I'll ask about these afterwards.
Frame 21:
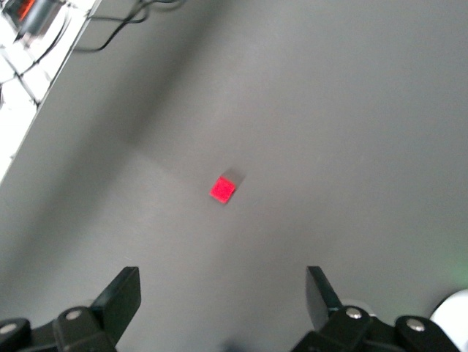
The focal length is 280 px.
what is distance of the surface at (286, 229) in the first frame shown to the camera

Somewhere near 596mm.

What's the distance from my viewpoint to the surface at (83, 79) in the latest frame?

It's about 543mm away.

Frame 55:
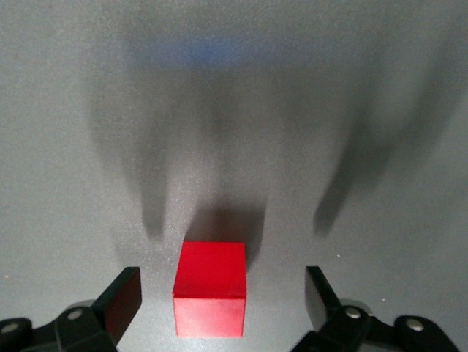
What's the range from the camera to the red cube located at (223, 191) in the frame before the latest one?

Roughly 572mm from the viewpoint.

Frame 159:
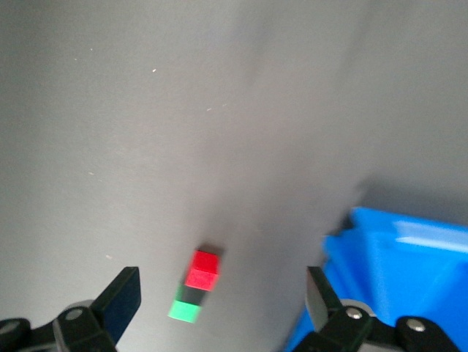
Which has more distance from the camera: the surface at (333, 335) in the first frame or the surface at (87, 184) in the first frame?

It would be the surface at (87, 184) in the first frame.

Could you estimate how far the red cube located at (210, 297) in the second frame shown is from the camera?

Around 128mm.

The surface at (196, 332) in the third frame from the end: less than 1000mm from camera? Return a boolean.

true

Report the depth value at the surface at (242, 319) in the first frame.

I'd estimate 633mm.

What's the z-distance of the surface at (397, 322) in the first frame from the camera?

That's 101mm.

